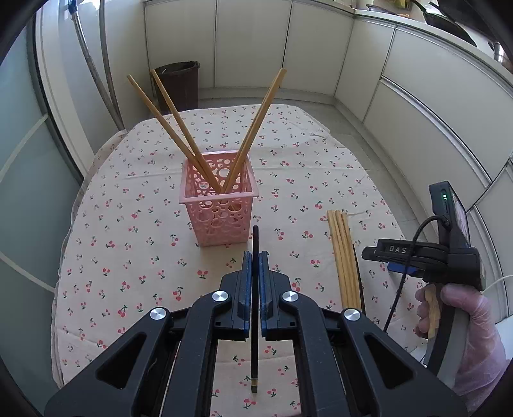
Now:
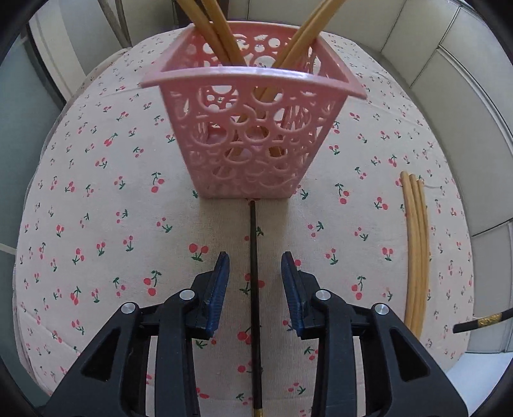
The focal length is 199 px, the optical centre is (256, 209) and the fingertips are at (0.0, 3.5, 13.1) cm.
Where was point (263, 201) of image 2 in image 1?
[233, 244]
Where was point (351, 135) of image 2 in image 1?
[286, 196]
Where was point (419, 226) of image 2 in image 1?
[343, 243]
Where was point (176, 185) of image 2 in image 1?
[186, 241]
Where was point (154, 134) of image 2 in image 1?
[166, 211]
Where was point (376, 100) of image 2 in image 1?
[309, 161]
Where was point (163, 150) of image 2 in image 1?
[174, 221]
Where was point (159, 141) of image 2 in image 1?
[170, 215]
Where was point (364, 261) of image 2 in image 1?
[298, 269]
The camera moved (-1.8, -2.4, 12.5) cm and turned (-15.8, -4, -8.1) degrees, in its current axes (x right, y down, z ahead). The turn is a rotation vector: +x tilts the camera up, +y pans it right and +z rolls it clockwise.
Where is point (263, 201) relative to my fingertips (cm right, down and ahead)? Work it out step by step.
Match in image 1: (233, 244)
Lens distortion: small
Without the rotation = (233, 244) rotated by (15.8, 4, 8.1) degrees = (246, 186)
Parallax in x = 246 - 263 = -17 px
Pixels from centre = 246 - 256 = -10 px
Depth = (focal length * move right - pixels from centre * move ahead) / parallax = (199 * (-1.8) - (-10) * 12.5) / (-17) = (-358.2 - (-125)) / (-17) = -233.2 / (-17) = 13.7 cm
Right of the camera = (x - centre x) * depth / focal length = (263 - 256) * 13.7 / 199 = 0.5 cm
Down from the camera = (y - centre y) * depth / focal length = (201 - 209) * 13.7 / 199 = -0.6 cm
Offset = (right, down, depth) - fingertips = (0.5, -0.6, 13.7) - (0.0, 3.5, 13.1) = (0.5, -4.1, 0.6) cm
Between the fingers? no
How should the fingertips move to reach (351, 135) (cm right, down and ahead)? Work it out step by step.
Match in image 1: (286, 196)
Lens distortion: too large to triangulate
Depth by eye ≈ 17.9 cm
Right of the camera ≈ 9.8 cm
Down from the camera ≈ -7.6 cm
Offset = (right, down, depth) - fingertips = (9.8, -7.6, 17.9) - (0.0, 3.5, 13.1) = (9.8, -11.1, 4.8) cm
Between the fingers? no
